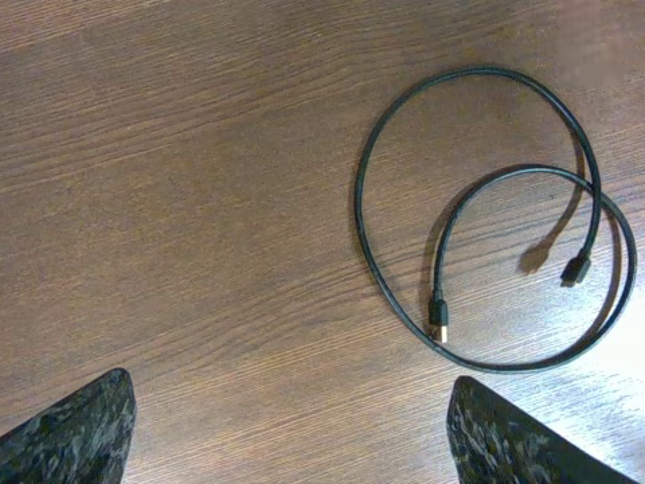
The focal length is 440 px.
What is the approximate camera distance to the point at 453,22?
1.163 feet

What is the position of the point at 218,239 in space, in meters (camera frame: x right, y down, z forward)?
(-0.080, -0.002, 0.332)

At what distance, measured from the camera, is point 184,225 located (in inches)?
12.98

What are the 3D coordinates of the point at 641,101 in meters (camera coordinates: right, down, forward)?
(0.263, -0.116, 0.371)

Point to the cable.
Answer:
[358, 202]

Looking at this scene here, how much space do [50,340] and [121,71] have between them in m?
0.212

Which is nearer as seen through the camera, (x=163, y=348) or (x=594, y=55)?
(x=163, y=348)

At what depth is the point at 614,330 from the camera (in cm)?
36.6

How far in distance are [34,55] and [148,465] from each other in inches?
12.80

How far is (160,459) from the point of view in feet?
1.070

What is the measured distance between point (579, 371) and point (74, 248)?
1.353ft

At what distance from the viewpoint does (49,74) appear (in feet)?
1.049

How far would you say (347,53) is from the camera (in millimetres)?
345

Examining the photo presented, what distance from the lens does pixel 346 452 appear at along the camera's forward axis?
0.342 meters

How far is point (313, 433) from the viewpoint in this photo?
1.112ft

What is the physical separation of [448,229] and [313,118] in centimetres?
13.7

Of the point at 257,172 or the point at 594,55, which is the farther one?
the point at 594,55
